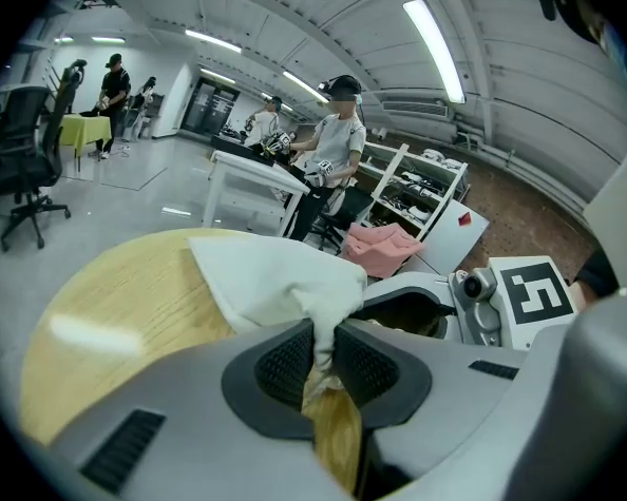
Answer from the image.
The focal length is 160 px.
<question>How far is pixel <379, 161> from me, looking through this camera, in meters?</question>
<answer>3.03</answer>
<question>From where this photo was taken, how far away is pixel <191, 197>, in meters?</question>
<answer>1.82</answer>
<question>what depth is pixel <216, 181> at
[meters]</question>
<answer>0.74</answer>
<question>What is the distance between the camera and pixel <435, 154>, in meters?</question>
<answer>1.80</answer>
<question>Quick one: depth of pixel <181, 204>, in meters?</question>
<answer>1.59</answer>
<question>Give me the depth of pixel <270, 119>. [meters]</question>
<answer>1.87</answer>
<question>From the camera, how far is pixel <234, 220>, in meters?</question>
<answer>1.85</answer>
